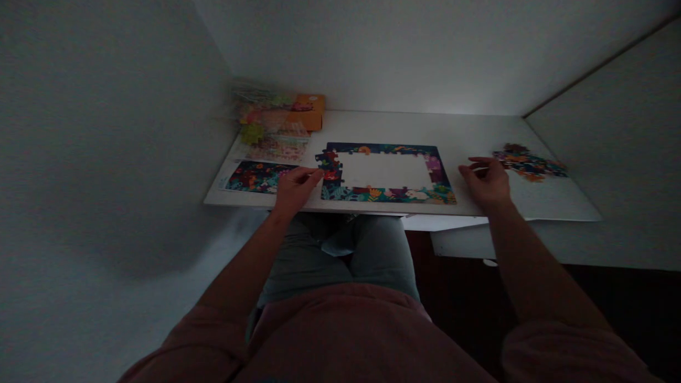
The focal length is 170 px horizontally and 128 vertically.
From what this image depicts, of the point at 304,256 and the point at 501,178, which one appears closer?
the point at 501,178

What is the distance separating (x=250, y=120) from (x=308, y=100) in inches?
7.08

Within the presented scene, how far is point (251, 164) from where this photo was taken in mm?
427

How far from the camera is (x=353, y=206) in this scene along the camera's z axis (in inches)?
15.22

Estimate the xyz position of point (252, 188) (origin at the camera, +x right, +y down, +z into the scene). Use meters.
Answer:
(-0.211, -0.008, 0.393)

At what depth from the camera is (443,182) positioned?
438 millimetres

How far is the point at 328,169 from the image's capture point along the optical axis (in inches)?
13.48

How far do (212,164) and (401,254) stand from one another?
581 mm

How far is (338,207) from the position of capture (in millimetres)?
384

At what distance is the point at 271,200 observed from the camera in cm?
38.9

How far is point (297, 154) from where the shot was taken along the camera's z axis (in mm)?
445

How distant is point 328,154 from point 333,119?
0.306 metres

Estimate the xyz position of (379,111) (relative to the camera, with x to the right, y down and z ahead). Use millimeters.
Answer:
(124, -343, 550)

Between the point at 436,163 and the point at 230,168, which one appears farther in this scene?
the point at 436,163

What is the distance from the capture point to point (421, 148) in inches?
19.06

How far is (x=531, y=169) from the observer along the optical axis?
0.462 meters

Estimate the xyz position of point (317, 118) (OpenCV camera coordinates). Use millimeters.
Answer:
(-65, -276, 475)

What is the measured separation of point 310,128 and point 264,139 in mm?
136

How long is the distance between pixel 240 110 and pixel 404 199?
1.726ft

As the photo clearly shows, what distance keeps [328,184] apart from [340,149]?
148 millimetres
